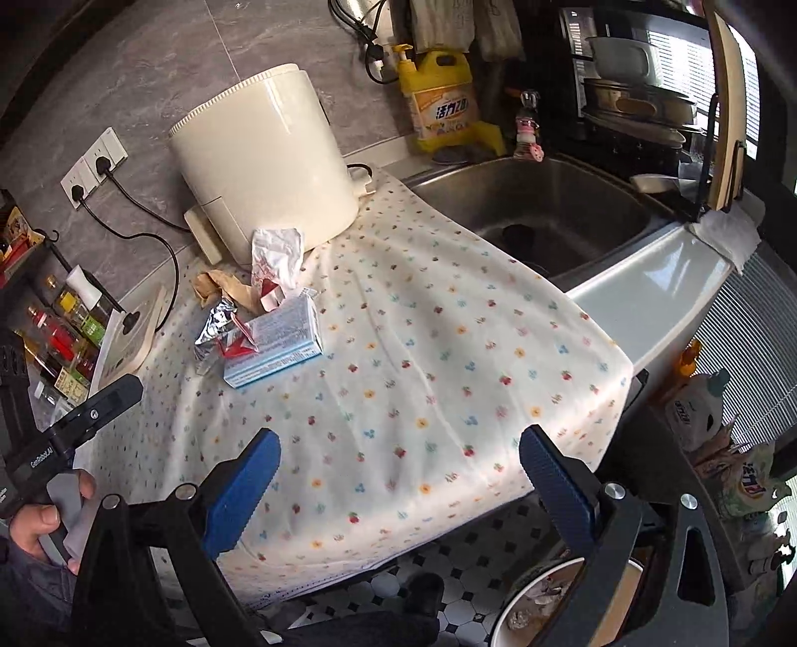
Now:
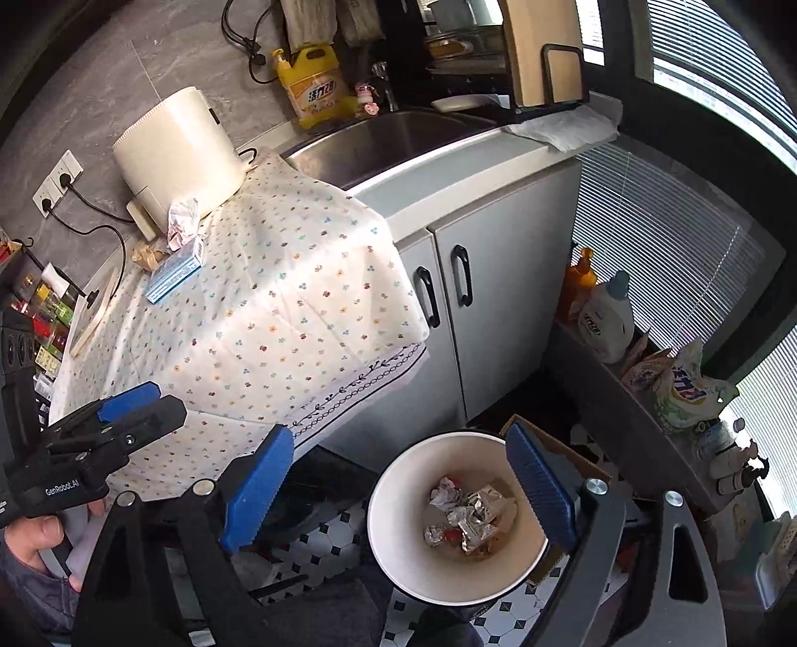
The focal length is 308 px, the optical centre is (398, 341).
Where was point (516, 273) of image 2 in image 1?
[653, 377]
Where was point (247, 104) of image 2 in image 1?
[351, 105]
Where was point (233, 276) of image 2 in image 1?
[409, 409]
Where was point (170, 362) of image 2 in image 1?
[304, 534]
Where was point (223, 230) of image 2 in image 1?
[348, 292]
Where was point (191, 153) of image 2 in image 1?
[294, 160]
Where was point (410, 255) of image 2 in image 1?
hidden
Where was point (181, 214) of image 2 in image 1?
[273, 249]
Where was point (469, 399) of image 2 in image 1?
hidden
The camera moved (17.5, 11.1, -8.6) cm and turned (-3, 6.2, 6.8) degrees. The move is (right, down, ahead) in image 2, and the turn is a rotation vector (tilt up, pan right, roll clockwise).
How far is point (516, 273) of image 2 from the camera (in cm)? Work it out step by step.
Match in image 1: (653, 377)
Lens distortion: too large to triangulate
Estimated depth ≈ 50.8 cm
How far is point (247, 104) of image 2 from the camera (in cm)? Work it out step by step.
Match in image 1: (351, 105)
Lens distortion: too large to triangulate
Estimated depth ≈ 50.3 cm
